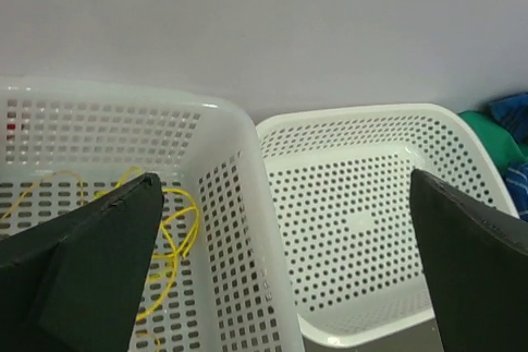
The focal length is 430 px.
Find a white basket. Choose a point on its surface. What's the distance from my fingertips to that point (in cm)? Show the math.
Where the fingertips would meet: at (283, 182), depth ≈ 14.9 cm
White basket: at (339, 165), depth ≈ 57.3 cm
Forward = object depth - fingertip depth = 57.3 - 14.9 = 42.4 cm
Right of the fingertips ≈ 7.7 cm
Down from the fingertips ≈ 3.2 cm
Straight-line distance = √(forward² + right² + down²) = √(42.4² + 7.7² + 3.2²) = 43.2 cm
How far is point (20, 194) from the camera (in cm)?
38.2
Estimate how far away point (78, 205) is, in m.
0.403
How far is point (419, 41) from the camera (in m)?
0.435
